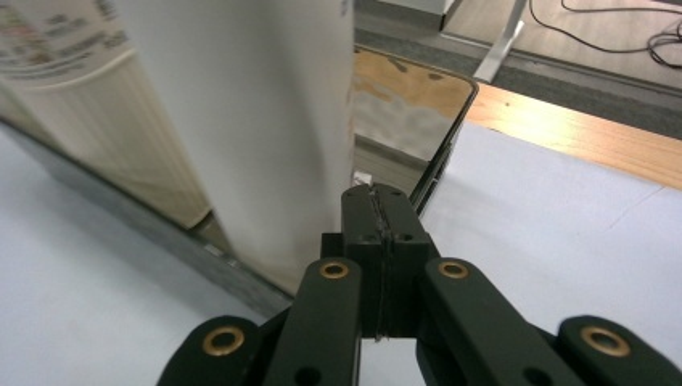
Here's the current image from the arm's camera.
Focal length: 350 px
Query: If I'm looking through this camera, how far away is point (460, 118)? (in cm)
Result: 17.4 centimetres
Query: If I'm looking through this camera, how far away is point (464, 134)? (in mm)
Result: 272 millimetres
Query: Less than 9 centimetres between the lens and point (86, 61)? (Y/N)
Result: N
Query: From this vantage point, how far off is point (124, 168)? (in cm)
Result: 16.7 centimetres
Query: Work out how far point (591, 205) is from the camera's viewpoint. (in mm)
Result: 231 millimetres
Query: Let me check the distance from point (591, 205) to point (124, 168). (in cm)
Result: 27.8 centimetres
